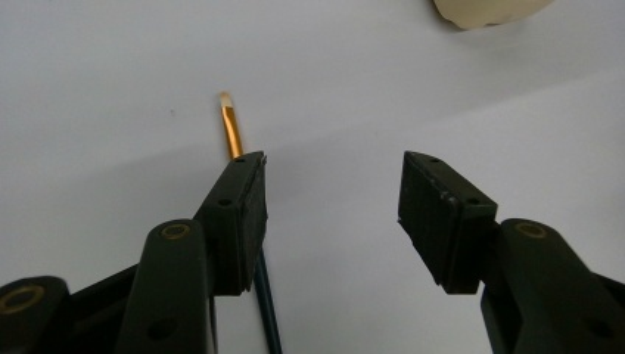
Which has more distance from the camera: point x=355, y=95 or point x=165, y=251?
point x=355, y=95
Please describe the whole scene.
Two black gripper jaws are open above a plain white surface. A thin paintbrush with a dark handle and a gold-coloured metal band lies partly behind the left jaw. Part of a beige object with a curved edge shows at the top right.
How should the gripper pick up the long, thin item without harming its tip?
Grip it gently by the handle.
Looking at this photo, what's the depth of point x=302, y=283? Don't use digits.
sixteen centimetres
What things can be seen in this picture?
A paintbrush, black gripper jaws, and part of a beige object on a white surface.
